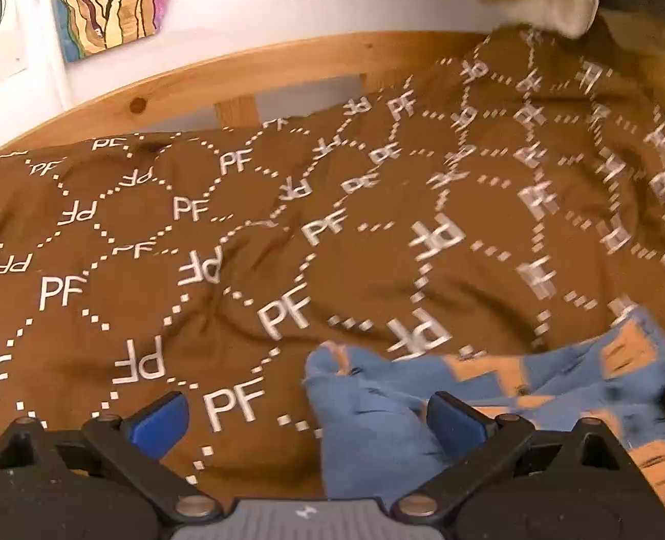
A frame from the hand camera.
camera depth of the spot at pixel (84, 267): 8.9in
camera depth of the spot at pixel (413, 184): 11.2in
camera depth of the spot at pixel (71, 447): 2.6in
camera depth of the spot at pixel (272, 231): 11.0in
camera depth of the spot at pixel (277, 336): 8.3in
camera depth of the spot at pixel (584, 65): 11.6in
